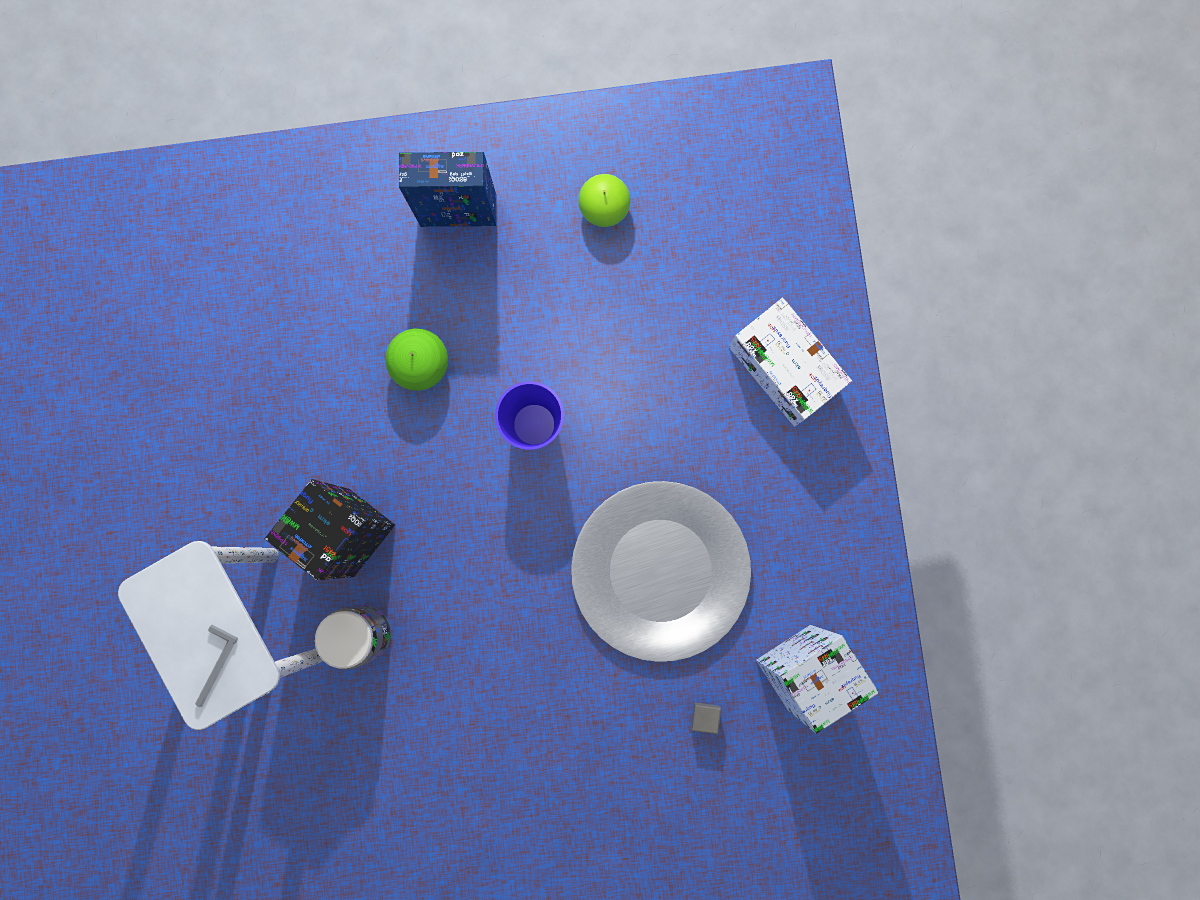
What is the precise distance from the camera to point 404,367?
141.9 cm

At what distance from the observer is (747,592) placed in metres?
1.446

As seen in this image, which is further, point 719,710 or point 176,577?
point 719,710

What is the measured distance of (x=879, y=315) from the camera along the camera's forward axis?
7.907 feet

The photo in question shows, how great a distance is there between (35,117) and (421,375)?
4.860 ft

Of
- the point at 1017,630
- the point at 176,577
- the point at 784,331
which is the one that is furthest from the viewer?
the point at 1017,630

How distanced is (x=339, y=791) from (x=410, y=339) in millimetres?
531

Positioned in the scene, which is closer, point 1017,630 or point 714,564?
point 714,564

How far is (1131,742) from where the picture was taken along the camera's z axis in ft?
7.679

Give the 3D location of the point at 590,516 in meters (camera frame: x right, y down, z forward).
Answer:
(-0.011, 0.078, 1.454)

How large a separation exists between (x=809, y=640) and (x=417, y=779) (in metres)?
0.482

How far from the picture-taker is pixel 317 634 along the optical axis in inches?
52.77

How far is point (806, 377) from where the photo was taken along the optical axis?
1.403 m

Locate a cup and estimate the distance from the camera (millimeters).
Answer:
(529, 415), 1475 millimeters

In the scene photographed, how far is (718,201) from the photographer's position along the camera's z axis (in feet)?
4.922

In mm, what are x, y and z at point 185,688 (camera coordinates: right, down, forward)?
(-400, 230, 1199)

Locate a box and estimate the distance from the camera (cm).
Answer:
(329, 531), 127.1 cm

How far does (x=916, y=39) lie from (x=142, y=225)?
1612mm

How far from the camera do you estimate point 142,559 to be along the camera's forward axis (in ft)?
4.806
